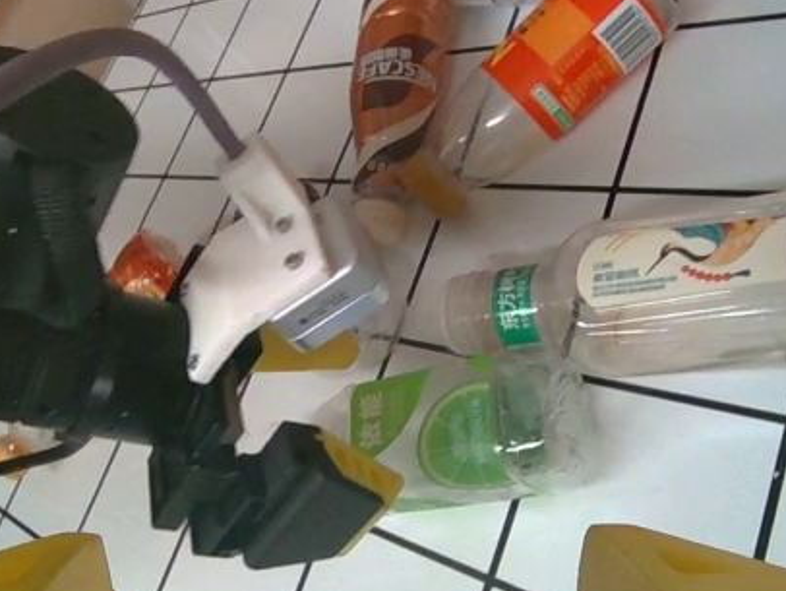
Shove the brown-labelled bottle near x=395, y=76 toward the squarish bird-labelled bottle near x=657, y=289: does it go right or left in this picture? right
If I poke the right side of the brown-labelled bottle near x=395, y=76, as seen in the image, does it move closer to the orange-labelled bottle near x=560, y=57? no
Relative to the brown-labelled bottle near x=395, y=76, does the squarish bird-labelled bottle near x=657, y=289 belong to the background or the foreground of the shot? the foreground
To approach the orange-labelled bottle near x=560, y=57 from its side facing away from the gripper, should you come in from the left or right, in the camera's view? right
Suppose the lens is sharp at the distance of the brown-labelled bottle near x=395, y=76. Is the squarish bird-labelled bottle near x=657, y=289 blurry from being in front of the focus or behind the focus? in front of the focus
